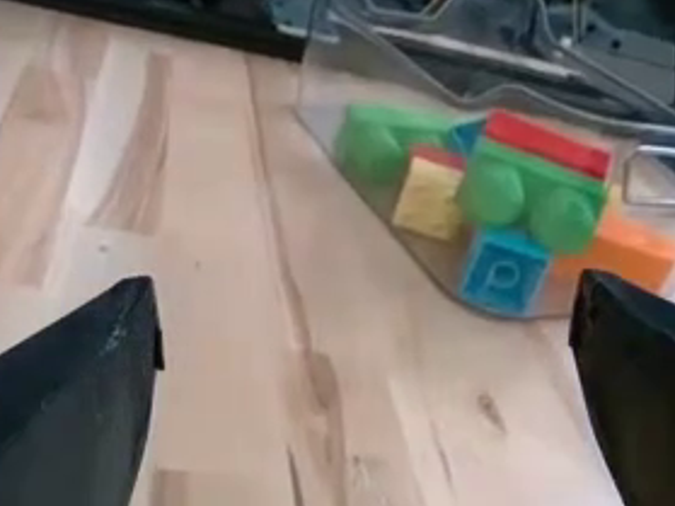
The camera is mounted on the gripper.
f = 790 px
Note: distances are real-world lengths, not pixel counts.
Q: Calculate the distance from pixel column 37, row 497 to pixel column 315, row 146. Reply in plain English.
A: They're about 41.5 cm apart.
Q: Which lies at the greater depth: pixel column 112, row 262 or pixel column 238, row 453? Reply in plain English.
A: Pixel column 112, row 262 sits farther back.
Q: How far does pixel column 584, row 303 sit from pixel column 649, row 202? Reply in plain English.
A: Straight line: 30.3 cm.
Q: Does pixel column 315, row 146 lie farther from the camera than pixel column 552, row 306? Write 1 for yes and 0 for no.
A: 1
